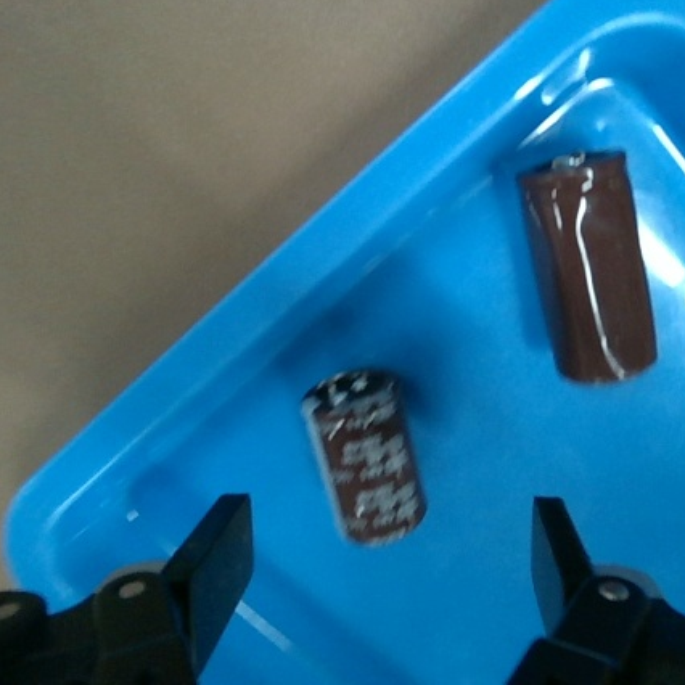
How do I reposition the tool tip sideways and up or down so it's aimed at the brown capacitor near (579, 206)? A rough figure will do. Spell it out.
right by five centimetres / up by nine centimetres
